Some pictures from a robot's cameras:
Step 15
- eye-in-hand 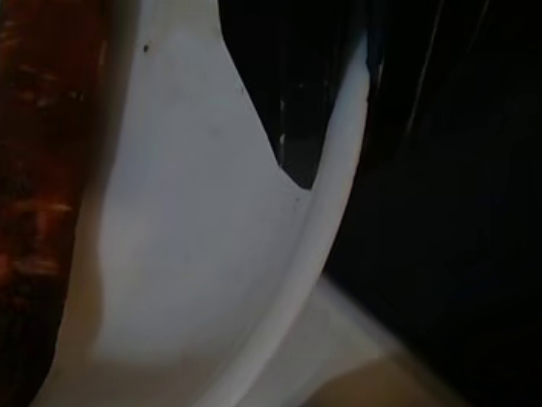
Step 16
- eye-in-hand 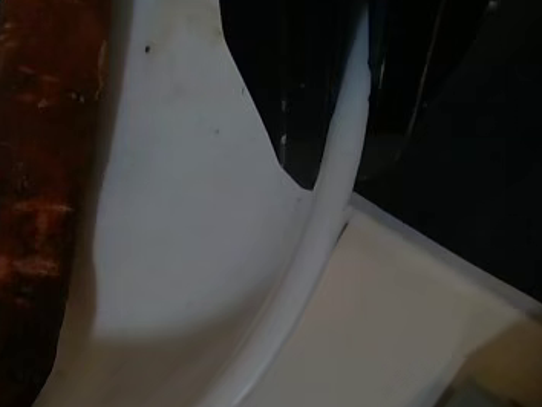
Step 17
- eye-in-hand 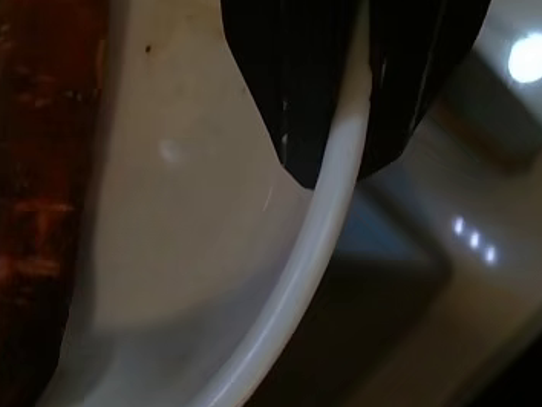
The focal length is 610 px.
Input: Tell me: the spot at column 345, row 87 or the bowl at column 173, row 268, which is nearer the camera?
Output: The spot at column 345, row 87.
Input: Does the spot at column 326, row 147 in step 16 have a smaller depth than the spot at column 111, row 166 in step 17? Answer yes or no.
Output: Yes.
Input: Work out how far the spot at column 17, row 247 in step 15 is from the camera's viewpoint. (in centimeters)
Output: Roughly 12.9 centimetres.
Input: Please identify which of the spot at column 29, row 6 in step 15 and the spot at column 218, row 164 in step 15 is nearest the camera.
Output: The spot at column 218, row 164 in step 15.
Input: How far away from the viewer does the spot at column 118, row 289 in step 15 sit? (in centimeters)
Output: Roughly 13.4 centimetres.
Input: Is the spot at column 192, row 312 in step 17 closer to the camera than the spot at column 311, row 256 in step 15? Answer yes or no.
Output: No.
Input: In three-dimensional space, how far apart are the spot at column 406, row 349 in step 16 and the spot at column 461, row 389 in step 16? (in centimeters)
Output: Roughly 8.5 centimetres.
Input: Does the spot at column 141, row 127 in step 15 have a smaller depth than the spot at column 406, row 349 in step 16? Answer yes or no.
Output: Yes.
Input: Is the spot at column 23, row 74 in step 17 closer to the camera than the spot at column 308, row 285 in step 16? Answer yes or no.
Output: No.
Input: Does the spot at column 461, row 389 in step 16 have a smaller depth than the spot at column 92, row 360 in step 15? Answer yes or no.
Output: No.
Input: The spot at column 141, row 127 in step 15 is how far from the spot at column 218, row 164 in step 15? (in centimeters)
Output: Roughly 2.5 centimetres.
